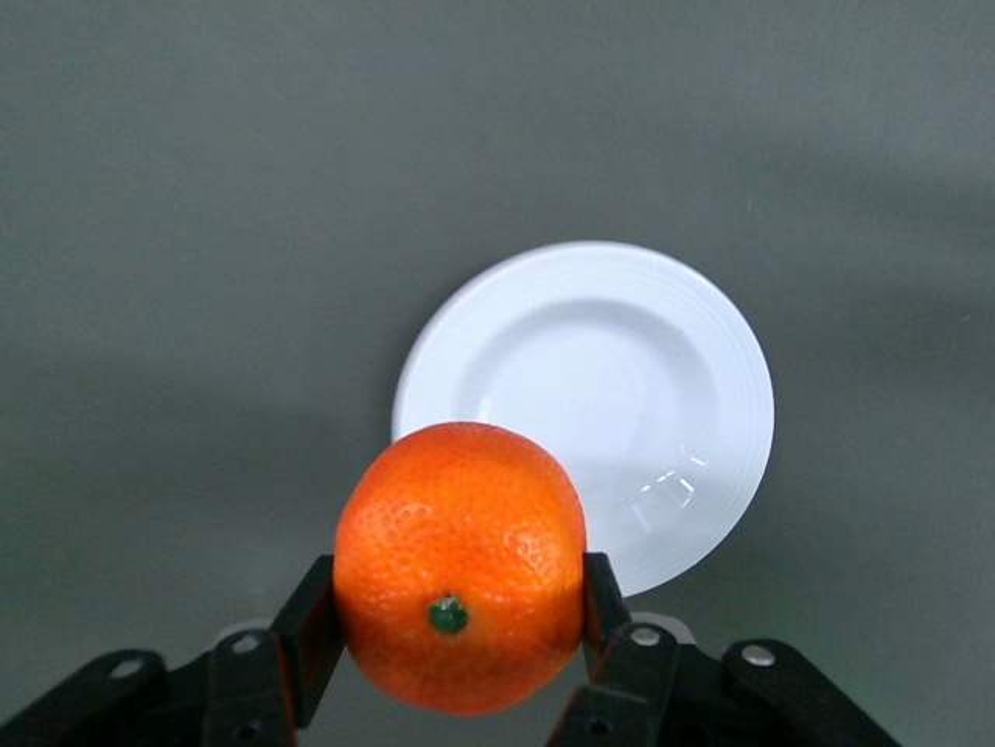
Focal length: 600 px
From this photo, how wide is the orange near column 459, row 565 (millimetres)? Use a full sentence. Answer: The orange near column 459, row 565 has a width of 62 mm.
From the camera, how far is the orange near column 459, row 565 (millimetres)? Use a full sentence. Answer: Relative to the camera, the orange near column 459, row 565 sits at a depth of 136 mm.
